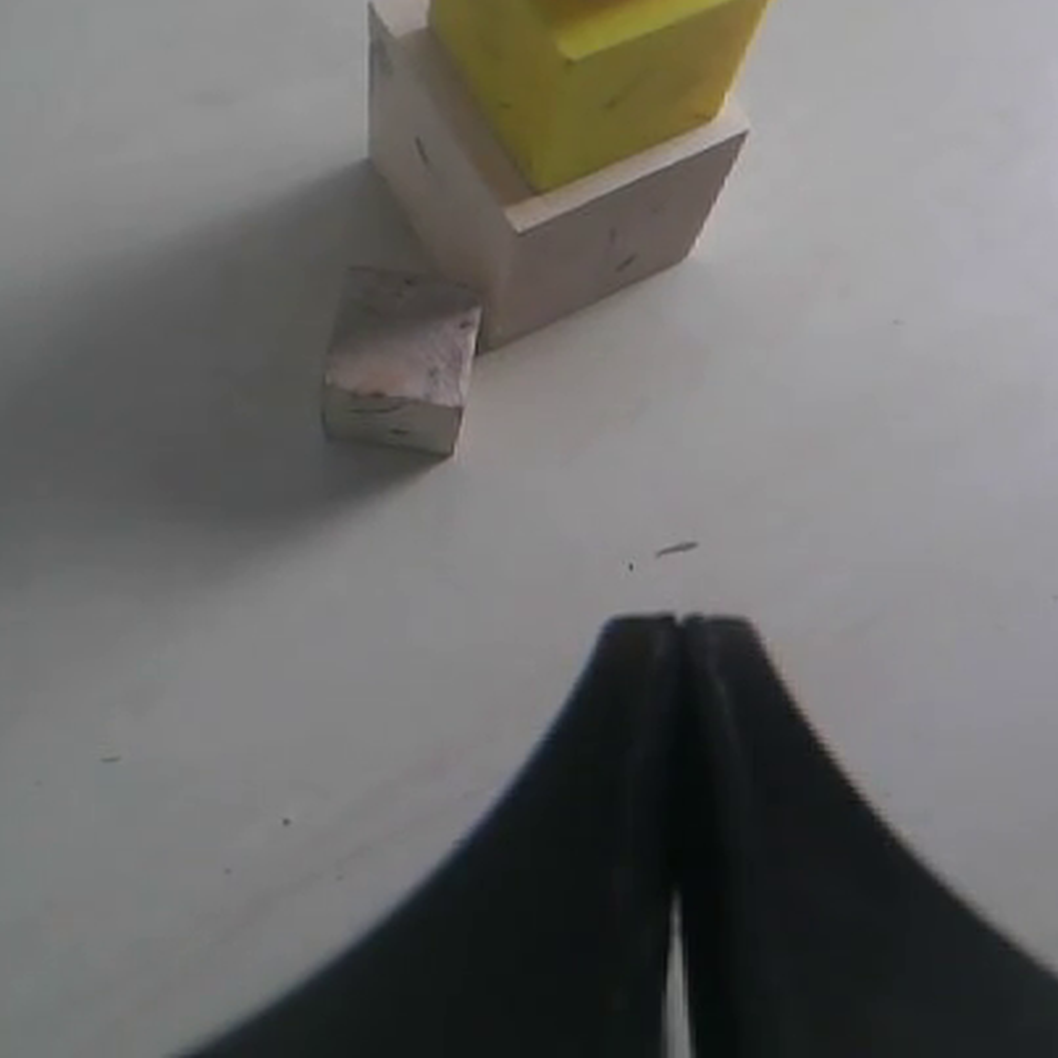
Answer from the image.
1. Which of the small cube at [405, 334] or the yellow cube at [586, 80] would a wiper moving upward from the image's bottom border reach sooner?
the small cube
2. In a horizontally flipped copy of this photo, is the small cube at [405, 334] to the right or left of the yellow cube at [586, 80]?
right
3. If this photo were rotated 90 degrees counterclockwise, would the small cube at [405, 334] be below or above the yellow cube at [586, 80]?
below
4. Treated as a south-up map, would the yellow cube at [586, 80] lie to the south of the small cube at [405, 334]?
yes
